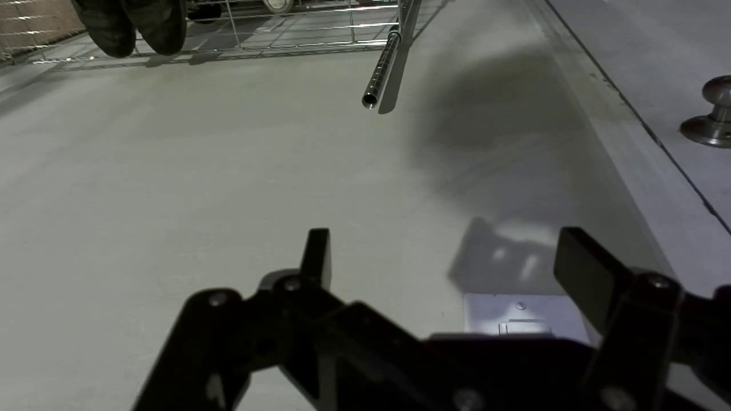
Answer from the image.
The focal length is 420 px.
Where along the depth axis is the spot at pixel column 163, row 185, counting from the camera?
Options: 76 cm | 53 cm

53 cm

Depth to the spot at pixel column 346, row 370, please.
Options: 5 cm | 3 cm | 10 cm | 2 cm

10 cm

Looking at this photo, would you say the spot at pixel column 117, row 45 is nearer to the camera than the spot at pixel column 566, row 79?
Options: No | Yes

No

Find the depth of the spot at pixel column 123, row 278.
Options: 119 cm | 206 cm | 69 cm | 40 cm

40 cm

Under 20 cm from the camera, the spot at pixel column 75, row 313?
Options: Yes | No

No

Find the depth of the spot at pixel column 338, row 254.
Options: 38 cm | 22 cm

38 cm

